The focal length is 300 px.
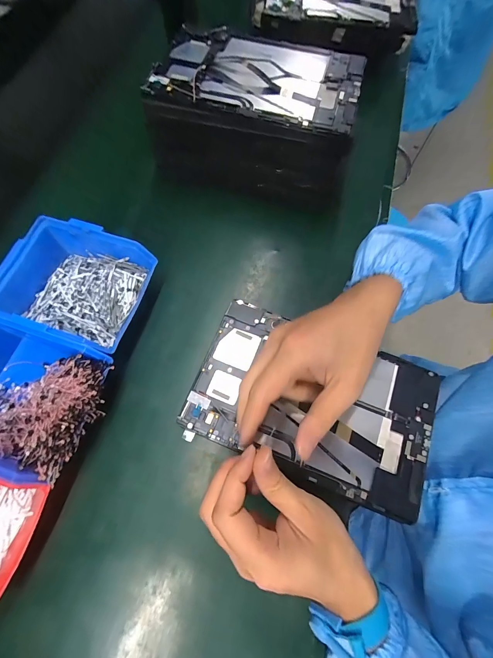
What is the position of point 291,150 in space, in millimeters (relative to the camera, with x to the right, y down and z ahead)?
(53, -209, 346)

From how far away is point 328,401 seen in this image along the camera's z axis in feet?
0.724

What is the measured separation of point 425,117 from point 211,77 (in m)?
0.893

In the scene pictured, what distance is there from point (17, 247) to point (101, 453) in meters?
0.237

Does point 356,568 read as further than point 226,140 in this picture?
No

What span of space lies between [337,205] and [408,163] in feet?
3.986

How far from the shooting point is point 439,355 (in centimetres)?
88.7

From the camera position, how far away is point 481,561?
263mm

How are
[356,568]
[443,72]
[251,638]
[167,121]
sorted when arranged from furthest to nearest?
1. [443,72]
2. [167,121]
3. [251,638]
4. [356,568]

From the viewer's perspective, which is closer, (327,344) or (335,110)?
(327,344)

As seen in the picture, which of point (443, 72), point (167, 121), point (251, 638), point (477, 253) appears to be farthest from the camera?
point (443, 72)

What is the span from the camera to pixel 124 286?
343mm

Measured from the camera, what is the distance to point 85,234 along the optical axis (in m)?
0.331

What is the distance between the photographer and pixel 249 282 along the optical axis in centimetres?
38.0

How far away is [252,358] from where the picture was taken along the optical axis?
32.4 centimetres

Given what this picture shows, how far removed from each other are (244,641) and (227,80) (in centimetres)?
59.4

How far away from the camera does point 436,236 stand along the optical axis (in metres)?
0.292

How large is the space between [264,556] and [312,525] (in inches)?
1.66

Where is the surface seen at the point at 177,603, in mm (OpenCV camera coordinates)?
(-63, 248, 267)

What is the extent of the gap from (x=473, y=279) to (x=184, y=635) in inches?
17.24

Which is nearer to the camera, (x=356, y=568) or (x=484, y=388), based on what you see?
(x=356, y=568)

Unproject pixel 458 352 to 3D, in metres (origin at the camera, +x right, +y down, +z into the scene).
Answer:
(0.624, 0.069, 0.868)

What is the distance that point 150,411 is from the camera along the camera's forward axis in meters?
0.331
